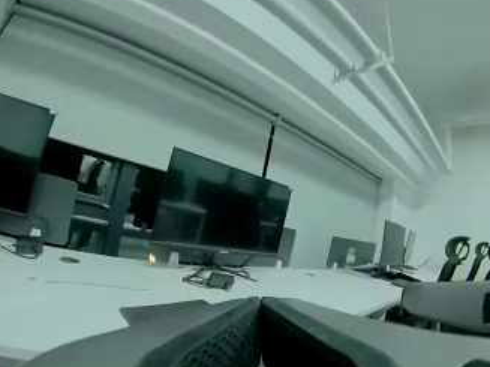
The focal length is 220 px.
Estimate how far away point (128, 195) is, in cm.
108.3
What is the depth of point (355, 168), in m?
2.232
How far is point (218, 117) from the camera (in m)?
1.339
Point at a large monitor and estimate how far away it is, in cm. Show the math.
Position in the image: (218, 207)
Opposite edges: (212, 249), (232, 168)
Size in the image = √((232 − 212)² + (249 − 168)²) = 83 px
True size ≈ 34.3 cm
Depth = focal length × true size / size in the image = 220 × 34.3 / 83 = 90.9 cm
